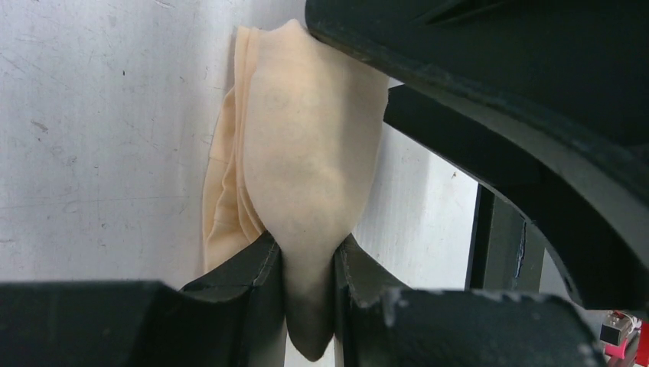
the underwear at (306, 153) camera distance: 3.9 inches
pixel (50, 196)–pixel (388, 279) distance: 4.1 inches
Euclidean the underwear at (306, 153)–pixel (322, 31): 1.3 inches
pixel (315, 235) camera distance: 4.0 inches
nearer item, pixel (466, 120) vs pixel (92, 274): Pixel (92, 274)
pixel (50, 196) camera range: 4.0 inches
